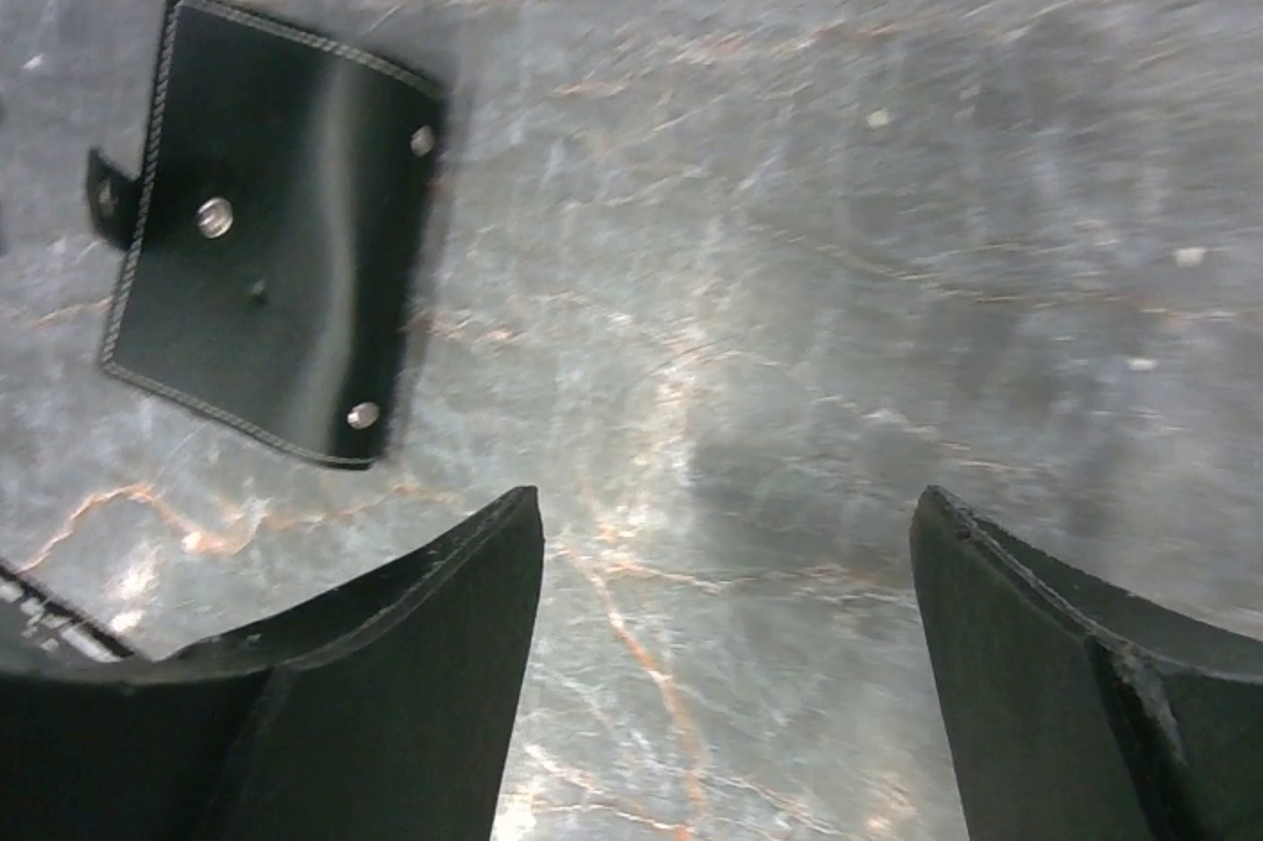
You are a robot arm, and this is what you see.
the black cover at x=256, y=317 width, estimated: 0.087m.
